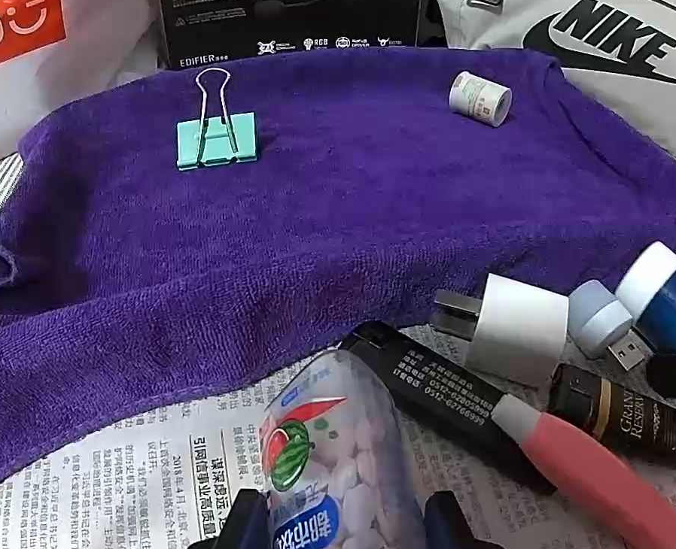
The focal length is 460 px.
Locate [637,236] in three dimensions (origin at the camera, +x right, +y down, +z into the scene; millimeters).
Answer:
(115, -21, 153)

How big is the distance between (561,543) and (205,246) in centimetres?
16.9

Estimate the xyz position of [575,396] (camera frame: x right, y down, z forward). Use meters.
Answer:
(0.076, 0.035, 0.129)

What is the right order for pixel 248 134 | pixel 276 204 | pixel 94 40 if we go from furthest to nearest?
pixel 94 40 > pixel 248 134 > pixel 276 204

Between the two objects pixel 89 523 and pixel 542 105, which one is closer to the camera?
pixel 89 523

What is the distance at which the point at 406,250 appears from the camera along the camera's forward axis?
0.448 ft

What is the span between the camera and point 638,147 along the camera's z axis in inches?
8.83

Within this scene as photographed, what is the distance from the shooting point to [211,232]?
0.194 meters

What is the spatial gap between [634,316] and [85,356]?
0.184m

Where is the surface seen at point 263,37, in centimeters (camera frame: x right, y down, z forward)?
(-6.1, -20.3, 35.1)

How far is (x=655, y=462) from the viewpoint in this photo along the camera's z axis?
0.386 feet

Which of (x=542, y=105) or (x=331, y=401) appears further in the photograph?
(x=542, y=105)

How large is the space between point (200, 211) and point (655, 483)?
8.37 inches

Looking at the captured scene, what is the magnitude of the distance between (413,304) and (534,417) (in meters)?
0.054

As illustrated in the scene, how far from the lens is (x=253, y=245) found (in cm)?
18.7

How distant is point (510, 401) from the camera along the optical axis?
0.116 meters

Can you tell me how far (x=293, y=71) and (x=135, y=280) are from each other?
0.179m

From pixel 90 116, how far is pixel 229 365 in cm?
21.1

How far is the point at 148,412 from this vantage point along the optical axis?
13.6cm

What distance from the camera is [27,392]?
0.375 ft

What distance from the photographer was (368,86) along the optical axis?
293 millimetres

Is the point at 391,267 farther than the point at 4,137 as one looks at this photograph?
No

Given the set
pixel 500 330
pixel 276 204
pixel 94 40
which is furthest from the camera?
pixel 94 40
